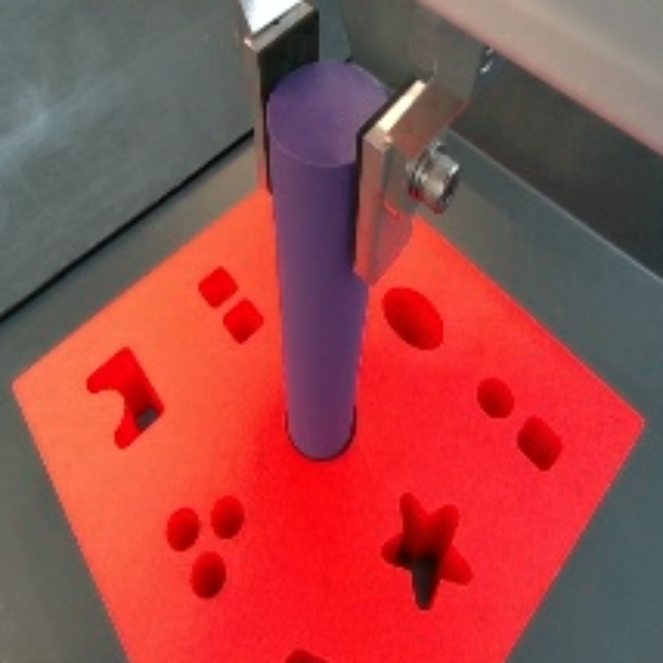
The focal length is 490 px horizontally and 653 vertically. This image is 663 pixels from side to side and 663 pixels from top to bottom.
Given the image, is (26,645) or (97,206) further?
(97,206)

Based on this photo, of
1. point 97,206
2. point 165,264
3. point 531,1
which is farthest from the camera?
point 97,206

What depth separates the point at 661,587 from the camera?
9.96 inches

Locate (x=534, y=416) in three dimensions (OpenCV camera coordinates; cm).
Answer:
(9.7, 3.1, 23.8)

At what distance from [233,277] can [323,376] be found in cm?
11.3

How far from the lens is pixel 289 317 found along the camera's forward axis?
166 mm

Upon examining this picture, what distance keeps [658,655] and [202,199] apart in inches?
13.49

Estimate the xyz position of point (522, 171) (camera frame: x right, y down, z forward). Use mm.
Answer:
(149, -94, 383)

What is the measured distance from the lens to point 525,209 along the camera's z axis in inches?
14.64

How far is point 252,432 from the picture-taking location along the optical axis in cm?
23.2

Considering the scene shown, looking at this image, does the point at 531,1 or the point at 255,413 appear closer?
the point at 531,1

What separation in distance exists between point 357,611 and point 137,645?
0.087 metres

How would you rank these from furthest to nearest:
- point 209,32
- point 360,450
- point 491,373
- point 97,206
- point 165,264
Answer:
1. point 209,32
2. point 97,206
3. point 165,264
4. point 491,373
5. point 360,450

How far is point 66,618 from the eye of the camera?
23.6cm

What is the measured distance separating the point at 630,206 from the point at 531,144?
2.95 inches

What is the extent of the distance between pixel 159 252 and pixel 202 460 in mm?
162

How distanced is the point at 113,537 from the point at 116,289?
160mm

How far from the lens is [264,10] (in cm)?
11.9

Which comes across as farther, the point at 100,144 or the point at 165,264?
the point at 100,144

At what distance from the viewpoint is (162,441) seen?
22.8cm

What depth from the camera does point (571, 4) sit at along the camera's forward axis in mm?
61

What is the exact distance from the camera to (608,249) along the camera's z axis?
354 millimetres

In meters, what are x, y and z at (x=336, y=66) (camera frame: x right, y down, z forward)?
(0.001, -0.055, 0.131)
